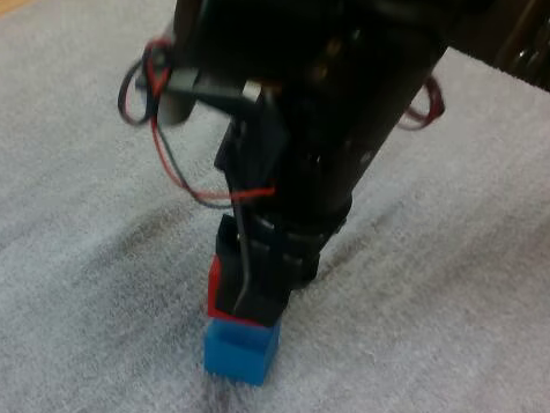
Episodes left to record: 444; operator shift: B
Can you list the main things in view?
A black gripper, red and black wires, a red block, a blue block and a light grey fuzzy surface are in view.

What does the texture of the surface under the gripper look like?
Soft and fuzzy, like a towel

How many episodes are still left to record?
444 episodes

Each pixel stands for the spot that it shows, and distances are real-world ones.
So how far is the spot at pixel column 462, row 80 from the spot at pixel column 461, row 0?
Approximately 418 millimeters

I want to know how far the spot at pixel column 195, row 233 is from the blue cube at column 239, row 353.
Approximately 124 millimeters

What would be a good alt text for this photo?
A black robot gripper with loose wires reaches down to colored blocks on a soft surface.

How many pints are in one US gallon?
8 pints

Pick the nearer of the spot at pixel column 462, row 80 and the spot at pixel column 195, row 233.
The spot at pixel column 195, row 233

Tell me how far into the scene the blue cube at column 239, row 353 sits, measured from the camera.
Approximately 403 millimeters

